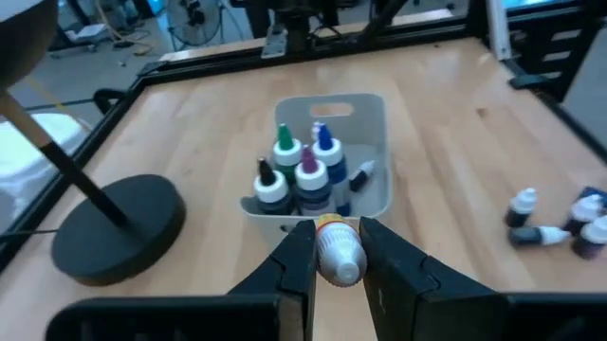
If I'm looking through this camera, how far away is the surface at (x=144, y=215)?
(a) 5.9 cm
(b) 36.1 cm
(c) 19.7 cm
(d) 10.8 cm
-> b
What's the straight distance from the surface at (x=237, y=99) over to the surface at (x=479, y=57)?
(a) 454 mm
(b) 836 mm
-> a
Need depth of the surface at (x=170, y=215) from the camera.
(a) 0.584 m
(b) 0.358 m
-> b
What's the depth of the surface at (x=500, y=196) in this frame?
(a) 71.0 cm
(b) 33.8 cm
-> b
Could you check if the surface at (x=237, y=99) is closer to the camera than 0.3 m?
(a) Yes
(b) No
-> b
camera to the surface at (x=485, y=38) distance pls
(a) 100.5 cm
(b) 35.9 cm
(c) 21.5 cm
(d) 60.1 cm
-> d
